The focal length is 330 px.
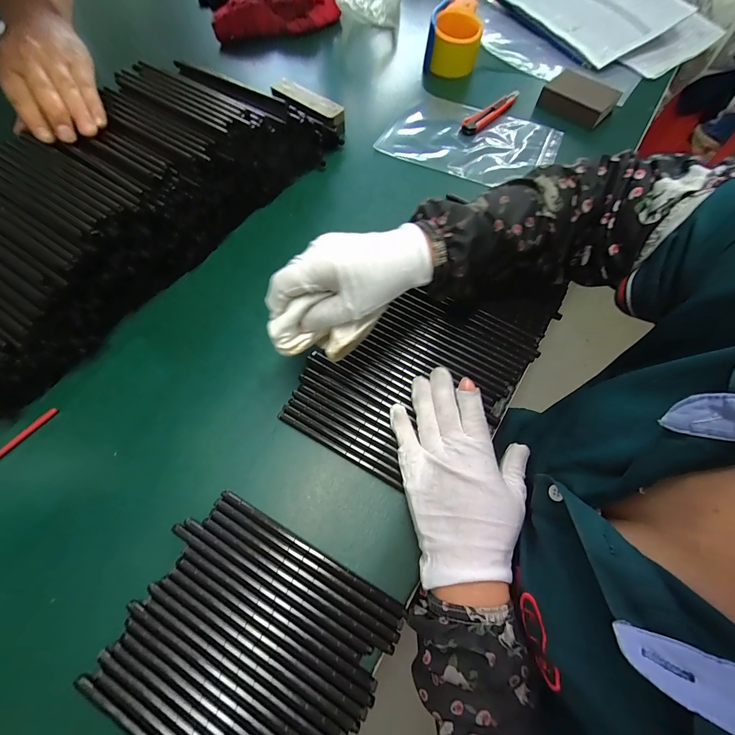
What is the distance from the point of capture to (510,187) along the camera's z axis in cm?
26.1

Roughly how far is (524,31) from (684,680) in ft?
2.970

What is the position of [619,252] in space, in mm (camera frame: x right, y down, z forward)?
(193, -88, 249)

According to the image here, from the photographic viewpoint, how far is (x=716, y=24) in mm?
600

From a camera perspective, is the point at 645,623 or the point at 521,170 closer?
the point at 645,623

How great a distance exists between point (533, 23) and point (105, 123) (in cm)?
73.6

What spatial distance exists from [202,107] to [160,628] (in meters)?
0.499

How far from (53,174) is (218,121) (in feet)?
0.544

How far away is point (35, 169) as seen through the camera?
313mm

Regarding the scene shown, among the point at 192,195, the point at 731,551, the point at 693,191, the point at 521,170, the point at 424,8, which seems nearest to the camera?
the point at 731,551

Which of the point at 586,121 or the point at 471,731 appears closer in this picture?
the point at 471,731

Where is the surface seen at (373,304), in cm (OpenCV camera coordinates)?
(0.4, -4.8, 24.6)

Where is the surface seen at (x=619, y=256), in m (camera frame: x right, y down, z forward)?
(0.194, -0.085, 0.251)

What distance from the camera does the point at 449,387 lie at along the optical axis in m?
0.293

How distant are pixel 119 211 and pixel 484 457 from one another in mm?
384

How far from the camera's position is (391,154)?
0.471 m

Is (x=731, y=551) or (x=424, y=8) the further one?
(x=424, y=8)

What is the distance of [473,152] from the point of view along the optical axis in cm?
47.6

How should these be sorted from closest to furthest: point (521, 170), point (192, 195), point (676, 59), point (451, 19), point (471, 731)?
1. point (471, 731)
2. point (192, 195)
3. point (521, 170)
4. point (451, 19)
5. point (676, 59)

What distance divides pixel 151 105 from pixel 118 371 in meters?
0.303

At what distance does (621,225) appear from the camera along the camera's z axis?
0.799 feet

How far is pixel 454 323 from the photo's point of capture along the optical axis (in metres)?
0.345

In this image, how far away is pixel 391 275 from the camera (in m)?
0.236
